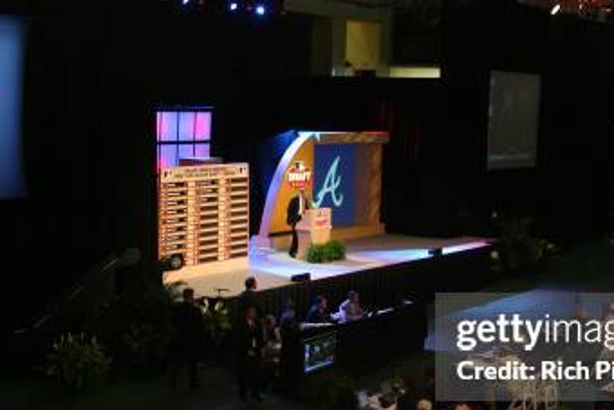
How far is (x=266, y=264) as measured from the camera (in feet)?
63.6

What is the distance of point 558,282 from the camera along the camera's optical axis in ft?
71.5

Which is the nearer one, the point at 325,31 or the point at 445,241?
the point at 445,241

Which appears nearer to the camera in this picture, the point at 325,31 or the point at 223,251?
the point at 223,251

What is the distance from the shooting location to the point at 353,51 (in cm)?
2947

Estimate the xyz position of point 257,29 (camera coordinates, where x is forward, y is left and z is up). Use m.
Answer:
(22.95, 1.00, 3.52)

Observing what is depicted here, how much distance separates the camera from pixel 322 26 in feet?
90.2

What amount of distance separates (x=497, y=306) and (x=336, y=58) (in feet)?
34.3

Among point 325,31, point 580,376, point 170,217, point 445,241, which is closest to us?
point 580,376

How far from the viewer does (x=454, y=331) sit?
16.3 metres

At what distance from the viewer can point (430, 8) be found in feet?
81.2

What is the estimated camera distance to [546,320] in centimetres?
1482

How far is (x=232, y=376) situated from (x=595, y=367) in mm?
4232

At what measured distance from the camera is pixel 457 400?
39.7ft

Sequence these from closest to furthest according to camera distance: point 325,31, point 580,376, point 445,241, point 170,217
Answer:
point 580,376
point 170,217
point 445,241
point 325,31

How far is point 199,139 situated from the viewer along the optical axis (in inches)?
868

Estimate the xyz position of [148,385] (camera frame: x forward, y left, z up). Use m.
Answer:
(12.81, 1.78, -2.03)

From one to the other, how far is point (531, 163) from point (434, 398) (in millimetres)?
15088

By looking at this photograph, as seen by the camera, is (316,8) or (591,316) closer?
(591,316)

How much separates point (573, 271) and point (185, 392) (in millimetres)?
12383

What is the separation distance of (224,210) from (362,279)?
9.32 feet

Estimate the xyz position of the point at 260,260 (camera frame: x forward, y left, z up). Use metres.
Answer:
(19.79, 0.80, -0.97)

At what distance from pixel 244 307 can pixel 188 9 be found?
9.55 meters
